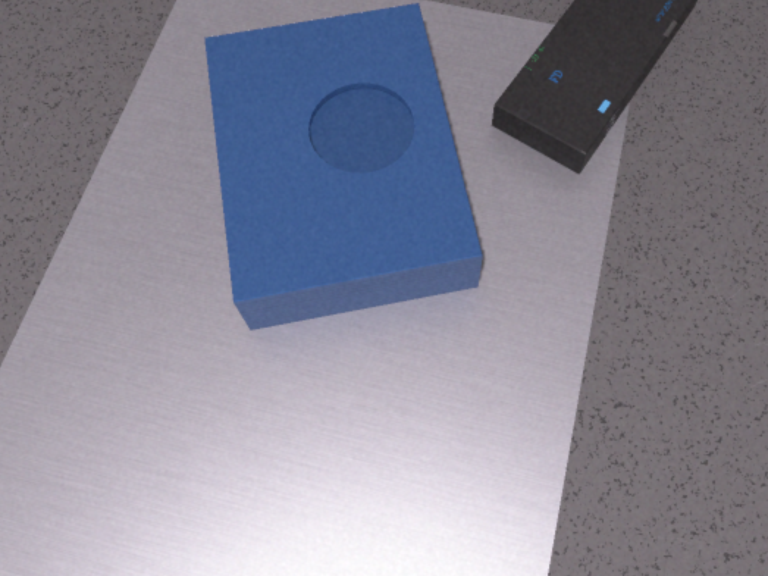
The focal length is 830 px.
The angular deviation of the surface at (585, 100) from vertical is 90 degrees.
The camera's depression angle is 68 degrees.
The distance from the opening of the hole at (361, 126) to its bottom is 0.5 centimeters.
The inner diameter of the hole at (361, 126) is 5.1 centimeters.
